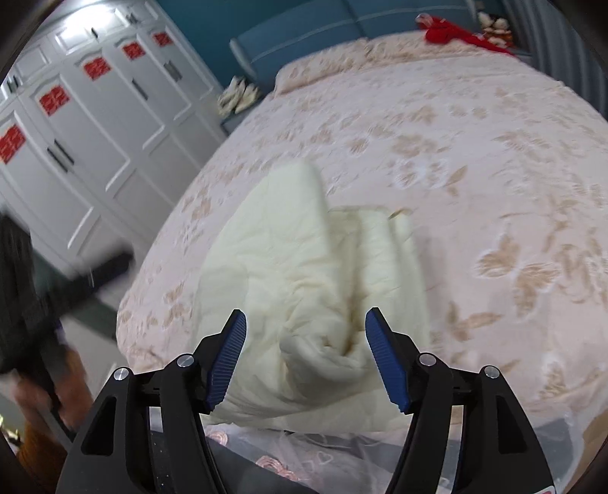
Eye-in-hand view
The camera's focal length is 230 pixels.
Question: What is the depth value of the bed at [494, 151]? Write numbers in words.
Answer: thirty-one centimetres

Question: Tell me: the spot at pixel [408, 108] or the spot at pixel [167, 214], which is nearer the camera?
Answer: the spot at pixel [408, 108]

Question: Report the depth value at the spot at pixel [368, 429]. Write numbers in words.
Answer: sixteen centimetres

Question: I need the actual distance from the spot at pixel [167, 214] to the bed at [494, 151], not the on-screen one. Write numbers in words.
Answer: one hundred sixty-seven centimetres

Question: What's the camera's distance to the spot at pixel [469, 310]? Write numbers in words.
Answer: twenty-one centimetres

Question: What's the camera's distance to the spot at pixel [144, 173]? Write numbers in words.
Answer: one hundred twenty centimetres

